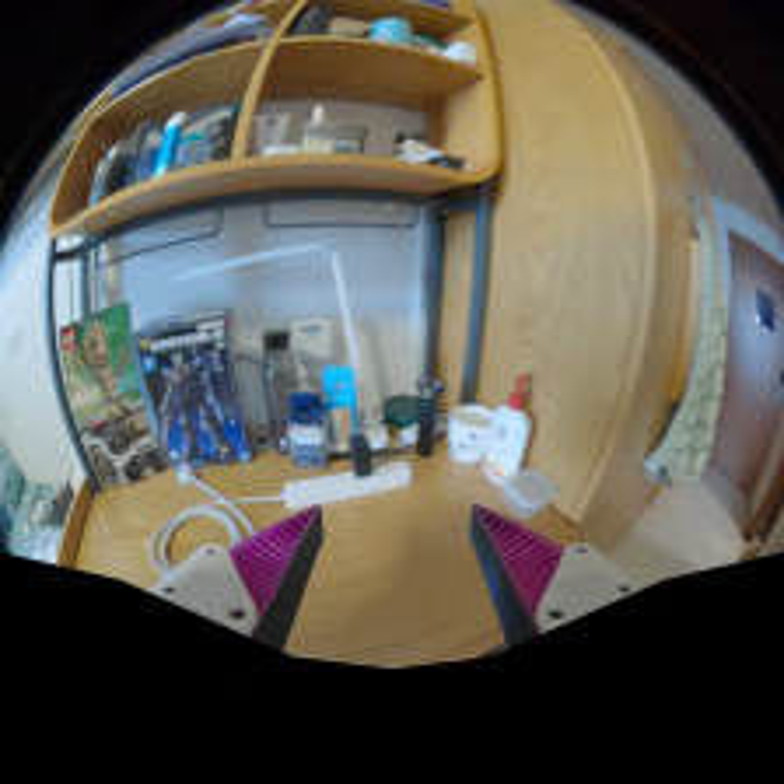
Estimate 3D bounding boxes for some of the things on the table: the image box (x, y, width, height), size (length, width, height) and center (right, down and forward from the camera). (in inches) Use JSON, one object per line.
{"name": "white power strip", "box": [284, 462, 129, 46], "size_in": [8.7, 1.4, 1.1], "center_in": [-2.8, 6.5, 20.1]}

